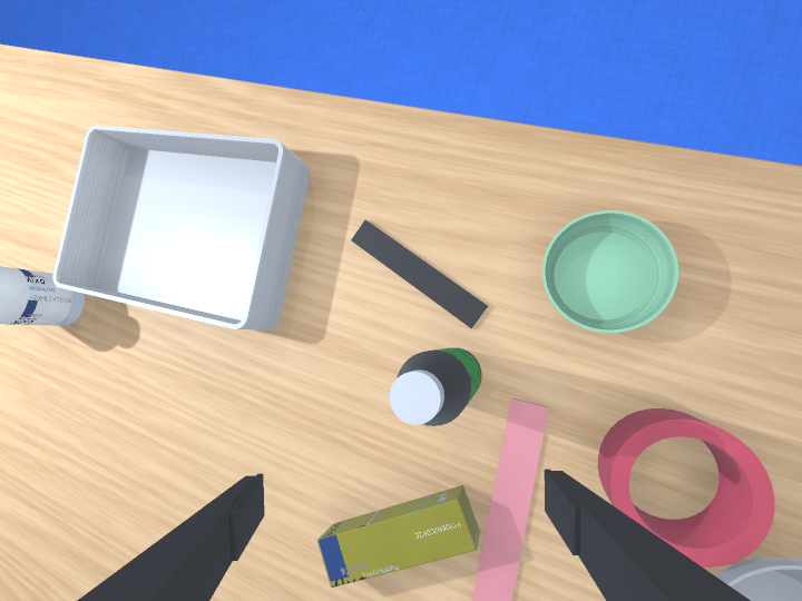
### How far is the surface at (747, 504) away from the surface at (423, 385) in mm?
252 millimeters

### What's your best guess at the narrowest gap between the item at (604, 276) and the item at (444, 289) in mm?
54 millimeters

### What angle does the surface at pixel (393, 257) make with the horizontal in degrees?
0 deg

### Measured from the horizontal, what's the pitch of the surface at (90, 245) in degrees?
90 deg

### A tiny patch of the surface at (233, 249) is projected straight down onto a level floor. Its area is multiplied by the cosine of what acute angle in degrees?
0 deg

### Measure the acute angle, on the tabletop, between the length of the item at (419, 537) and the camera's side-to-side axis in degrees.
21 deg

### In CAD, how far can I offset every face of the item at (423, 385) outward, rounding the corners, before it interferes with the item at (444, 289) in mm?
21 millimeters

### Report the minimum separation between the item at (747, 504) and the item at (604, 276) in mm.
68 millimeters

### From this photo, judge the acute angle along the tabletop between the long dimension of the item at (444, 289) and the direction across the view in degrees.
37 deg

